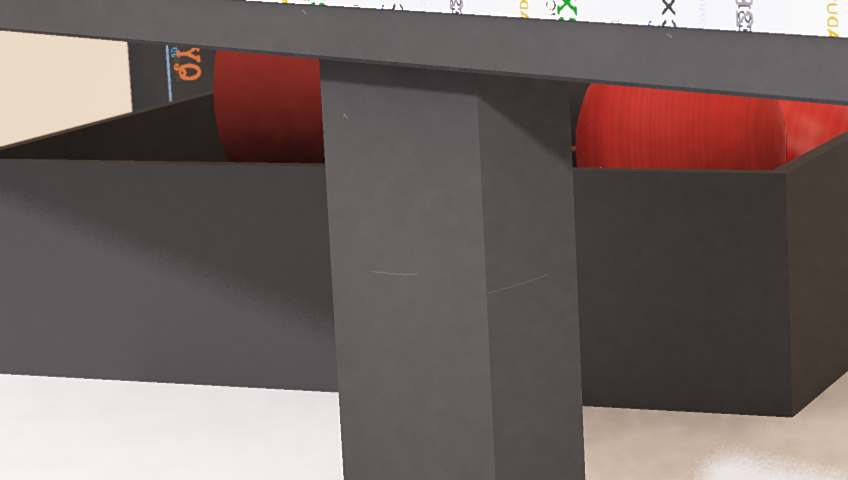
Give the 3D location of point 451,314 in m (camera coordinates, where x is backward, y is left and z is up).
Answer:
(-0.557, -0.006, -0.016)

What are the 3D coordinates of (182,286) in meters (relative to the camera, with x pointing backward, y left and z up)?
(-0.880, 0.081, -0.016)

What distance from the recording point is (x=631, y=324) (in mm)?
815

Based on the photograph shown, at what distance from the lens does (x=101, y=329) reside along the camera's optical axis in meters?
0.896

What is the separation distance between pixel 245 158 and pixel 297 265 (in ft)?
0.329

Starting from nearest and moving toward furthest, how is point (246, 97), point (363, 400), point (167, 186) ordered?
1. point (363, 400)
2. point (167, 186)
3. point (246, 97)

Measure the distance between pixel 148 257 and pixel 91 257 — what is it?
0.073 feet

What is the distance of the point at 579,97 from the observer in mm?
1114

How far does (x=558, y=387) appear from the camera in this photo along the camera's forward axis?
562 mm

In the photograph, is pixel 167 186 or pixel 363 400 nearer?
pixel 363 400

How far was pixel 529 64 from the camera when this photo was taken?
1.674ft

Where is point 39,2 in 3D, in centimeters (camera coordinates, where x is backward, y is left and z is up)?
(-65.7, 9.6, 5.9)

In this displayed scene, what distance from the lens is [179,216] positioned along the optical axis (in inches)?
34.46

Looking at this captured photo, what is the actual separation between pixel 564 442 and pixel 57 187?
368 mm

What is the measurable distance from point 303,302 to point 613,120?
145mm

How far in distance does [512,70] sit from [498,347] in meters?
0.066

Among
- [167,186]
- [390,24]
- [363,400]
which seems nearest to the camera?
[390,24]

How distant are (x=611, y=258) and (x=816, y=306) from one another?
66 mm

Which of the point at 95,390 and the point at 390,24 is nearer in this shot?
the point at 390,24

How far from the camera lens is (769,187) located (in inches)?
31.07

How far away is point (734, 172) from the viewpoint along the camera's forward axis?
794 millimetres

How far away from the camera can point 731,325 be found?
2.631 ft
